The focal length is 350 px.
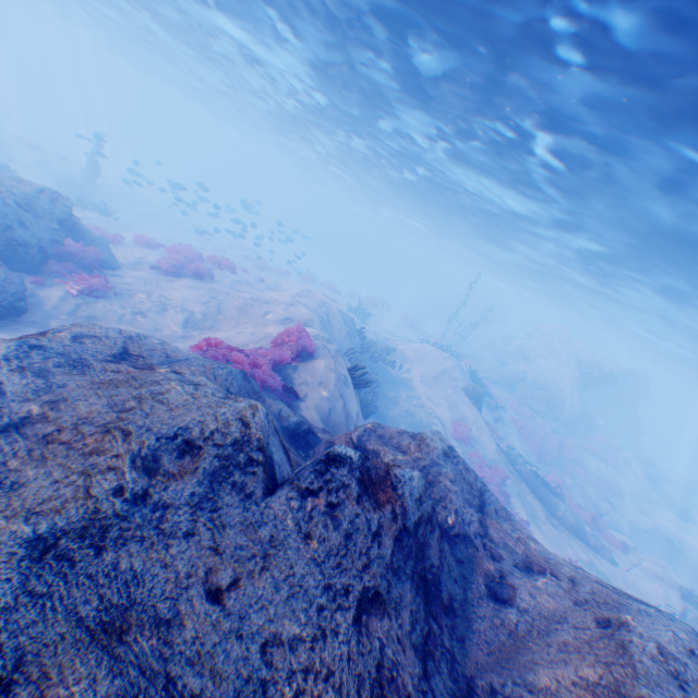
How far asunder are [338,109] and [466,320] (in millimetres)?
39025

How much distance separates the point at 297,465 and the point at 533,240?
25843 millimetres

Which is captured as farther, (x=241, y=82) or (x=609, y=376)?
(x=609, y=376)

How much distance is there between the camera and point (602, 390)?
125 feet

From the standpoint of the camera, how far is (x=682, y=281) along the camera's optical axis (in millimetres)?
17656

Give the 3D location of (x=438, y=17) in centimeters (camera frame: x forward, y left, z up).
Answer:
(963, -248, 914)

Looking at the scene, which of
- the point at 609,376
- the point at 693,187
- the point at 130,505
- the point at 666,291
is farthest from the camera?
the point at 609,376

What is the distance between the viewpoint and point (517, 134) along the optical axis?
13.0 m

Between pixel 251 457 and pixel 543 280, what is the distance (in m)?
39.6

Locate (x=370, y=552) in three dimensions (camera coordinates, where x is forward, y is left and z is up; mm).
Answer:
(3773, -230, -2199)

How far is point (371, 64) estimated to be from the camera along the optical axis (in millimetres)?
13914

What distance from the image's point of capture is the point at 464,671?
390 centimetres

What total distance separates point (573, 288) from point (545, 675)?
3525 cm

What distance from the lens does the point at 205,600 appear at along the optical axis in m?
2.97

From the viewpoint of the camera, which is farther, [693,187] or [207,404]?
[693,187]

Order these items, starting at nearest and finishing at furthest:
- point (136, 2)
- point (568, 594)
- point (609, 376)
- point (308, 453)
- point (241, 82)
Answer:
point (568, 594) → point (308, 453) → point (136, 2) → point (241, 82) → point (609, 376)

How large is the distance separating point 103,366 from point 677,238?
19.4 m

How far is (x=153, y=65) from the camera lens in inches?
1570

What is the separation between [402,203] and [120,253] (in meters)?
28.8

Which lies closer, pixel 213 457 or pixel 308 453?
pixel 213 457

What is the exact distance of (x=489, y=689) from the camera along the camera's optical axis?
3750mm

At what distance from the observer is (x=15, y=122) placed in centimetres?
3841

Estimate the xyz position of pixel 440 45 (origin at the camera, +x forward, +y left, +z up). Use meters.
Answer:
(10.66, -2.78, 9.27)
